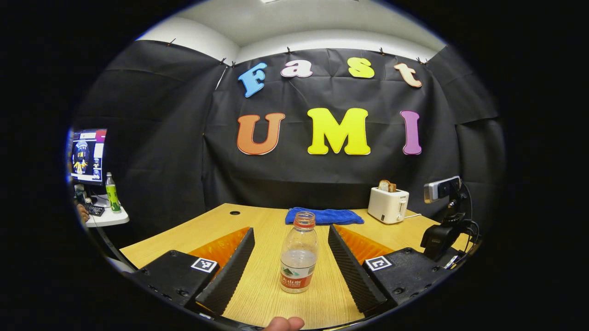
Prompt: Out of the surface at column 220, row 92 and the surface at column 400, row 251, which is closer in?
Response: The surface at column 400, row 251 is nearer the lens.

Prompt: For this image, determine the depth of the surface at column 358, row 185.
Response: The surface at column 358, row 185 sits about 71.9 centimetres away.

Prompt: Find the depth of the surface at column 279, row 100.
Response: Roughly 82.4 centimetres from the viewpoint.

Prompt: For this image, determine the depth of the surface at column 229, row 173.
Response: Roughly 82.4 centimetres.

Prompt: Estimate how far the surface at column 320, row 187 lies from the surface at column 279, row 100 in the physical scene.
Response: Just about 64.0 centimetres.

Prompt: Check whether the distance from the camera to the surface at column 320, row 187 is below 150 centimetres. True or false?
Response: True.

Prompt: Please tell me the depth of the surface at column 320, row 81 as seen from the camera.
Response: 77.5 centimetres.

